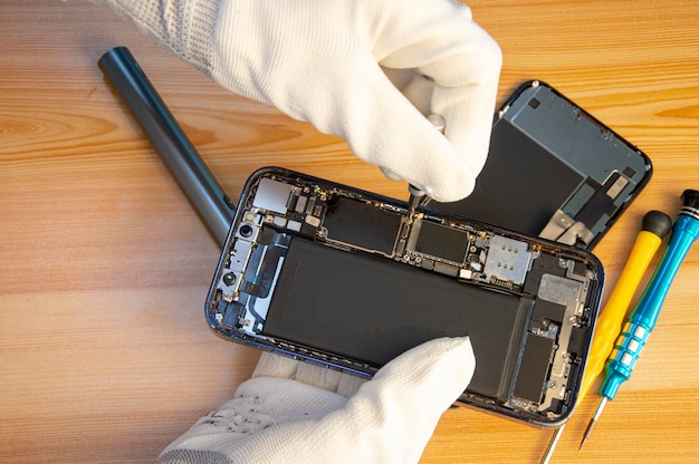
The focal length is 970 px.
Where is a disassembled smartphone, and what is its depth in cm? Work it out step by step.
Location: (404, 289)
Edges: (227, 245), (589, 336)
Span in the image = sqrt((589 - 227)^2 + (336 - 245)^2) = 373 px
Real span: about 15.0 cm
Distance from the camera = focal length * real span / span in the image = 970 * 15.0 / 373 = 39.0 cm
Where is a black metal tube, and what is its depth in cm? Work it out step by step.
Location: (170, 141)
Edges: (109, 51), (226, 237)
Span in the image = sqrt((226 - 109)^2 + (237 - 51)^2) = 220 px
Real span: about 9.6 cm
Distance from the camera = focal length * real span / span in the image = 970 * 9.6 / 220 = 42.3 cm
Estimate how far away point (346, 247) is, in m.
0.396
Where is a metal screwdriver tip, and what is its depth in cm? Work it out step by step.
Location: (593, 421)
Edges: (578, 450), (605, 396)
Span in the image = sqrt((605 - 578)^2 + (450 - 396)^2) = 60 px
Real span: about 2.5 cm
Distance from the camera = focal length * real span / span in the image = 970 * 2.5 / 60 = 40.4 cm
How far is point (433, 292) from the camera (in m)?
0.387
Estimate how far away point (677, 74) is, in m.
0.436
